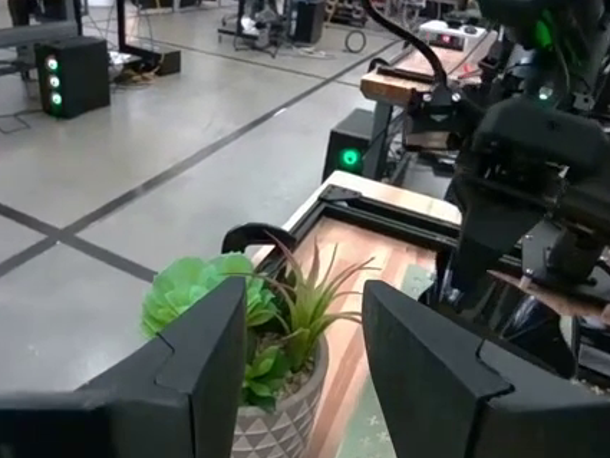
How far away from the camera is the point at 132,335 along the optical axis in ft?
5.26

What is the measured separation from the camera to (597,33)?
31.2 cm

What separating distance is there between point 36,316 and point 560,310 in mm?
1629

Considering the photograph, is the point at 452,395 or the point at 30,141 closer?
the point at 452,395

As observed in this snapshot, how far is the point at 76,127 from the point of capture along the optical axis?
10.091 feet

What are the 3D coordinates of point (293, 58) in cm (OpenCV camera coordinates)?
(-14.9, -205.7, 556.4)

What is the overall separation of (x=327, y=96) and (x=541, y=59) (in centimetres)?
436.2

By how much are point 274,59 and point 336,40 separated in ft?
4.79

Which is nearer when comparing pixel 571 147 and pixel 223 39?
pixel 571 147

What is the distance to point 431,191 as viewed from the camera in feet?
9.08

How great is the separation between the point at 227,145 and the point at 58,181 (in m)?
1.13

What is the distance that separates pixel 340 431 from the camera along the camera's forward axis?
1.443 ft

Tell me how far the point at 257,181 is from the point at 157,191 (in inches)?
23.47

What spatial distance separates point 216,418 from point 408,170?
2.93 m

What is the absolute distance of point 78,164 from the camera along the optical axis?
8.567 ft

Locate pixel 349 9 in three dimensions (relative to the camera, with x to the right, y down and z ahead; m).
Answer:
(0.615, -3.094, 6.536)

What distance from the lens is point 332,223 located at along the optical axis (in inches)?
29.58

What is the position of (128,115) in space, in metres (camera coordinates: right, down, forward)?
(-1.319, -0.845, 3.358)

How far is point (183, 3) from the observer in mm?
6005

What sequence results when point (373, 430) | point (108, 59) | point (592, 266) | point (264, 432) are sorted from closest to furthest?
point (264, 432)
point (373, 430)
point (592, 266)
point (108, 59)

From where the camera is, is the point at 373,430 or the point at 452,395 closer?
the point at 452,395

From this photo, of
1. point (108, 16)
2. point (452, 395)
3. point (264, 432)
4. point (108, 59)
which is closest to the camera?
point (452, 395)

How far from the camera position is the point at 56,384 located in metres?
1.39
